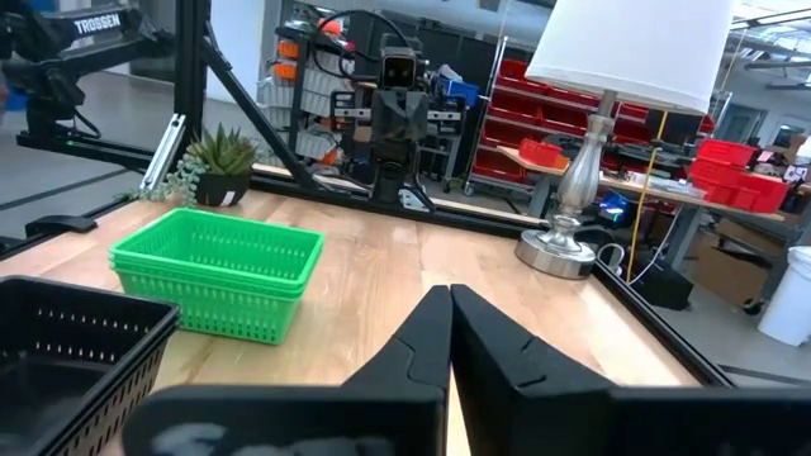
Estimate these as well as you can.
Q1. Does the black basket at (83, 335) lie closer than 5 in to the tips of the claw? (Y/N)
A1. N

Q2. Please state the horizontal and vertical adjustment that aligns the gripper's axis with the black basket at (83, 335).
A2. left by 8.9 in; down by 4.1 in

